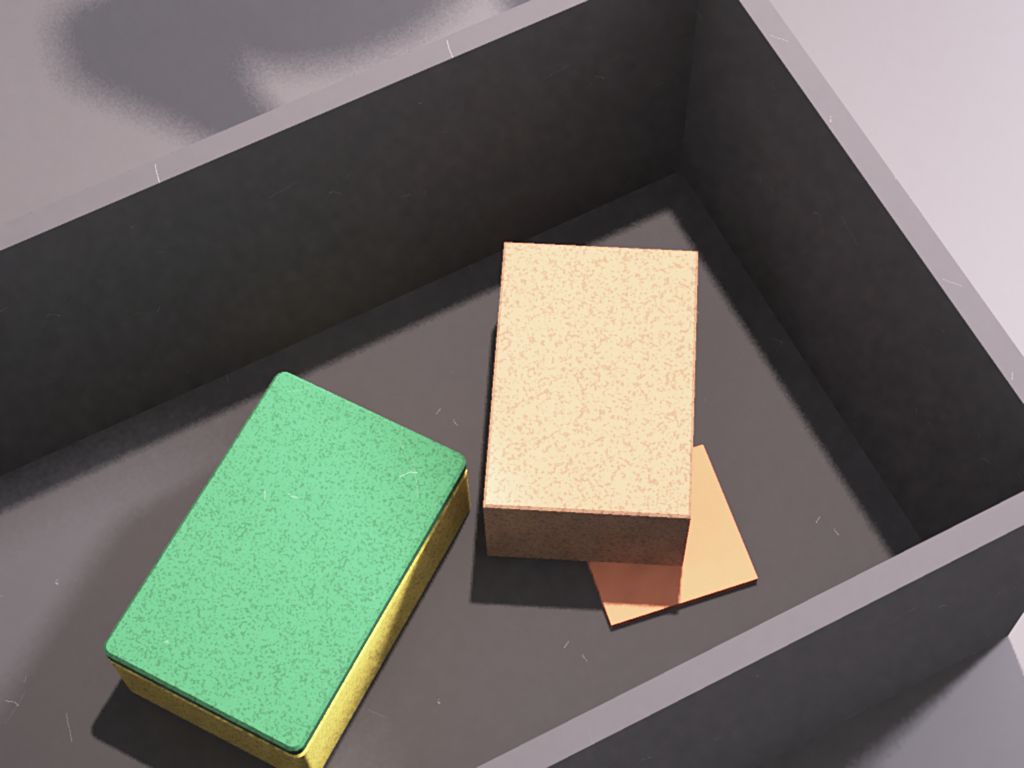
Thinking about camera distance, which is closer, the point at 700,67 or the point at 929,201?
the point at 700,67

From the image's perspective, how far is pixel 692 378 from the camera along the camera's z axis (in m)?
0.57

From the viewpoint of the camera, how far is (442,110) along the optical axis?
0.55 meters

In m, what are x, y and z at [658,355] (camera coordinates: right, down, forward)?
(0.044, -0.009, 0.570)

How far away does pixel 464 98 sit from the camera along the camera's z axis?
1.808 feet

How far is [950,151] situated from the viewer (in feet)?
2.15

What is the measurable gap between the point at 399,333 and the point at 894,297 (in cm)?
17.5

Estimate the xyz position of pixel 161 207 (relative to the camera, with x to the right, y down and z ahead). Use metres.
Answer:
(-0.098, -0.049, 0.525)

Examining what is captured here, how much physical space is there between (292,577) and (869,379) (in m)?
0.18

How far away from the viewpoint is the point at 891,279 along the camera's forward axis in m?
0.52

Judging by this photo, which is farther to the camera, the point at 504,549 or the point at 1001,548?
the point at 504,549

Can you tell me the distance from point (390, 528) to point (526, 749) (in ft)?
0.41

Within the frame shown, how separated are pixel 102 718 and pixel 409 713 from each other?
93 millimetres

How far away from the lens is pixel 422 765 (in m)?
0.56

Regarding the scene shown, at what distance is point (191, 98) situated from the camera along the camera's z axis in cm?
67.2

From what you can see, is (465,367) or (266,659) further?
(465,367)

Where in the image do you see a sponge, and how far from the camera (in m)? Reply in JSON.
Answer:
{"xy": [292, 574], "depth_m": 0.548}

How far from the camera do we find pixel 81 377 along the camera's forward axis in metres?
0.58
